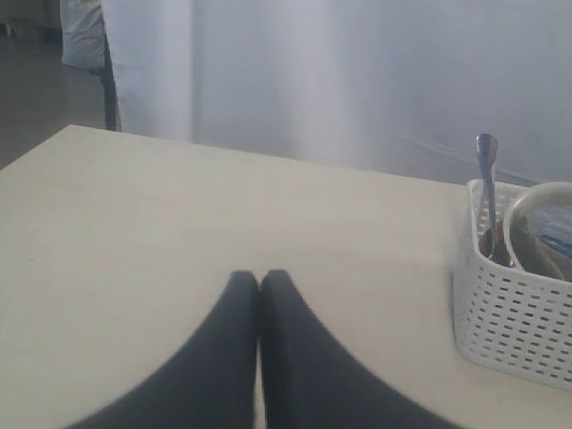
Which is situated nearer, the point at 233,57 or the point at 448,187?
the point at 448,187

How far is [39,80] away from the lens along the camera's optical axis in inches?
110.51

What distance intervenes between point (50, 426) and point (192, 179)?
348 mm

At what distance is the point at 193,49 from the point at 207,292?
0.561 m

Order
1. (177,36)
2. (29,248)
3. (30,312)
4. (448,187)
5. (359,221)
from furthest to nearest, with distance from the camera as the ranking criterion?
(177,36) > (448,187) > (359,221) > (29,248) > (30,312)

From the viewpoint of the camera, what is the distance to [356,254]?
1.779 feet

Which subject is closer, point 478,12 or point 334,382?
point 334,382

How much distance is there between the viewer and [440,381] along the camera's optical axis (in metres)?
0.413

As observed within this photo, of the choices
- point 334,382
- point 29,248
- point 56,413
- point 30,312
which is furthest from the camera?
point 29,248

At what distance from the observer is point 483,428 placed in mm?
382

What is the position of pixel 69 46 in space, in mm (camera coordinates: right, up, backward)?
(-1195, 924, -2842)

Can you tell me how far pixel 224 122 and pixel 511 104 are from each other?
509 millimetres

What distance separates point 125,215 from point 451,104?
64.2 centimetres

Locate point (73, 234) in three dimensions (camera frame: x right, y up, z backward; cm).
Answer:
(-20.3, -1.9, -50.5)

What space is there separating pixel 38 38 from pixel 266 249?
127.45 inches

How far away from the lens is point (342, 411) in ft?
0.213

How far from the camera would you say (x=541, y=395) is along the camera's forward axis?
416 mm

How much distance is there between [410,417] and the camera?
64 mm

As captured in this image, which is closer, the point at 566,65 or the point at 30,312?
the point at 30,312

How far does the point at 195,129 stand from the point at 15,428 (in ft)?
2.304

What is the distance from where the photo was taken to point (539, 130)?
0.972 meters

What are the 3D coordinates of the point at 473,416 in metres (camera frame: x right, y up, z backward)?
(0.130, -0.139, -0.389)

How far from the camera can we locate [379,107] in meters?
0.944
